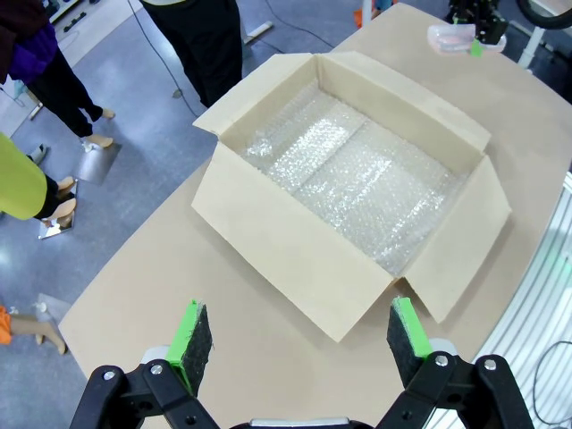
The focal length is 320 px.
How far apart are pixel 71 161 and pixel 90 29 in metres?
1.691

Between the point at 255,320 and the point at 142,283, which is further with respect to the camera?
the point at 142,283

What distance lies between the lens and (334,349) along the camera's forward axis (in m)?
0.463

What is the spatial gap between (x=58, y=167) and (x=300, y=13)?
2.114 meters

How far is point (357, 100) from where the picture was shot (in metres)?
0.577

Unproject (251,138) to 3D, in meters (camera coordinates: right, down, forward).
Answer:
(-0.062, -0.149, 0.579)

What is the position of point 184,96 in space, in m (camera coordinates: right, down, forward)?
(-0.659, -0.799, 1.945)

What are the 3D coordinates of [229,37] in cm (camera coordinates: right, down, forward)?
(-19.4, -62.5, 98.6)

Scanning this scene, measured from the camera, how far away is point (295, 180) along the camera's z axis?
56.4cm

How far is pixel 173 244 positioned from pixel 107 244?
4.348 feet

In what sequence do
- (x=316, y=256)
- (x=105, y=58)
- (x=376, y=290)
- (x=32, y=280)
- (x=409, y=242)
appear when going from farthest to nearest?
1. (x=105, y=58)
2. (x=32, y=280)
3. (x=409, y=242)
4. (x=316, y=256)
5. (x=376, y=290)

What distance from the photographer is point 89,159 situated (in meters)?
1.887

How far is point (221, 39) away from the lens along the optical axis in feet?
3.183

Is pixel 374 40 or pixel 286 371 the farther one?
pixel 374 40

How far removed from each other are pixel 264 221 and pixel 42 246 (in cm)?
198.5

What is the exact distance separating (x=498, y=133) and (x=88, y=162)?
2223 millimetres

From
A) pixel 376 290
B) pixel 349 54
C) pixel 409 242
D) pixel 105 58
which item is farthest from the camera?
pixel 105 58

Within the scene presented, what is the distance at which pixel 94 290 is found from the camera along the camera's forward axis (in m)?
0.548

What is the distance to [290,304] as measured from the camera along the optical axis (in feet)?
1.634

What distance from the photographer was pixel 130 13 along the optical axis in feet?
8.677

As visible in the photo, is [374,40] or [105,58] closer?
[374,40]

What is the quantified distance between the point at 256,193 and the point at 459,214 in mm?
299

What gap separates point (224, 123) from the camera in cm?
53.3
